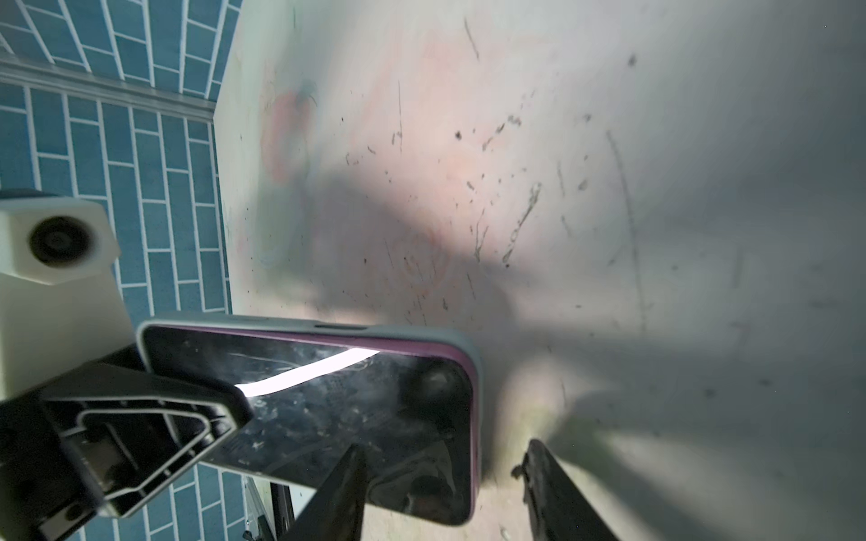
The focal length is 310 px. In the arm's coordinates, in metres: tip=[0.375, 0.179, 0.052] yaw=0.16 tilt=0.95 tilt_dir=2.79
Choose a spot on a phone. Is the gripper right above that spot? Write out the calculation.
Phone: at (338, 386)
Spot straight below the gripper: (463, 444)
Offset right in the image ~ -0.038 m
Offset up in the image ~ 0.014 m
Image right, in the arm's axes = (cos(yaw), sin(yaw)) = (cos(0.16), sin(0.16)) = (0.987, 0.159)
Image up, in the arm's axes = (-sin(yaw), cos(yaw)) = (-0.159, 0.987)
Move = offset right * image right + offset up * image up = -0.038 * (0.987, 0.159) + 0.014 * (-0.159, 0.987) = (-0.040, 0.008) m
New position = tip + move = (0.375, 0.179) + (-0.040, 0.008) = (0.335, 0.187) m
Length of the move = sqrt((-0.040)**2 + 0.008**2) = 0.041 m
Lined up (within 0.02 m)? 0.041 >= 0.02, so no
